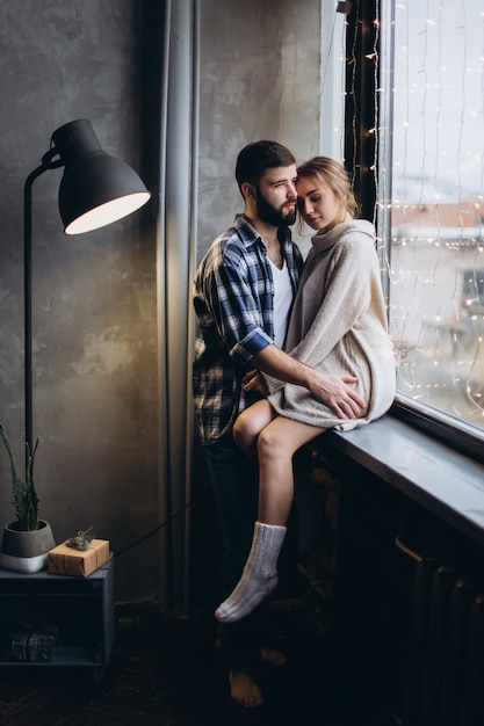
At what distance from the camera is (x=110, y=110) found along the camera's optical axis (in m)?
2.96

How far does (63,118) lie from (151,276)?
0.75 meters

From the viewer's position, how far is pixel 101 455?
313 centimetres

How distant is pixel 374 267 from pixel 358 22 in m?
1.16

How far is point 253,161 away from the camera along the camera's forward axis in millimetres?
2457

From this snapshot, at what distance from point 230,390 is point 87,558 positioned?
83cm

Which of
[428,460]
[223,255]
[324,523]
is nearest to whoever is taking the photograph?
[428,460]

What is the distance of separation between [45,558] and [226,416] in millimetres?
906

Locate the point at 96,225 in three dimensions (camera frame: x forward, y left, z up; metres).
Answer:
(2.65, 0.55, 0.52)

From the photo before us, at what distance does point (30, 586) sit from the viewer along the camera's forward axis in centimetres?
262

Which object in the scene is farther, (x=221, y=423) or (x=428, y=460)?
(x=221, y=423)

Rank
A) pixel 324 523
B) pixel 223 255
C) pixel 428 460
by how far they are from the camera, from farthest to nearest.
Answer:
pixel 324 523, pixel 223 255, pixel 428 460

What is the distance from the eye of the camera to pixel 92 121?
2.96 metres

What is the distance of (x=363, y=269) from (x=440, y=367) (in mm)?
409

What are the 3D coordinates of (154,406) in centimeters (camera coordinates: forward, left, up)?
(313, 39, -20)

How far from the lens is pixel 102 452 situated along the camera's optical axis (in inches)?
123

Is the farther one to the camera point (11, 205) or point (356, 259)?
point (11, 205)

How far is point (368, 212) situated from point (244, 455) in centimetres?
109

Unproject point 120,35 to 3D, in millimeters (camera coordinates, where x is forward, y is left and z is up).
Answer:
(2939, 516, 1387)

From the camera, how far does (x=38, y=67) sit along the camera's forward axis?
2908mm

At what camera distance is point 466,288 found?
6.76 feet

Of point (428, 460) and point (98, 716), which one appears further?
point (98, 716)

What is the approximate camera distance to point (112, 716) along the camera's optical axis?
2420mm
